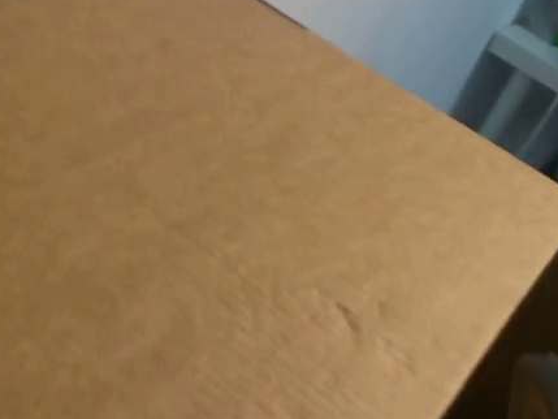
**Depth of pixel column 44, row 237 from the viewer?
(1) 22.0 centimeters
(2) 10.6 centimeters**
1

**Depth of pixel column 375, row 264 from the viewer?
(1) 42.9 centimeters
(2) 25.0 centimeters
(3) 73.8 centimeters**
2

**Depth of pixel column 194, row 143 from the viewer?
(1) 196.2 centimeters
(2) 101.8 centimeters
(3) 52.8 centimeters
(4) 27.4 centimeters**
4

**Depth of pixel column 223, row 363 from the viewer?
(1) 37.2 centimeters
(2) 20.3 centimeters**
2

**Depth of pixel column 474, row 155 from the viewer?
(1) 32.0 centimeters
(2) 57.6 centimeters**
1

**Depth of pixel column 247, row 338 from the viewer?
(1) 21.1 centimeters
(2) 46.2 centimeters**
1

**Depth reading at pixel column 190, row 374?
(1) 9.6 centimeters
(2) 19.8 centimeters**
2

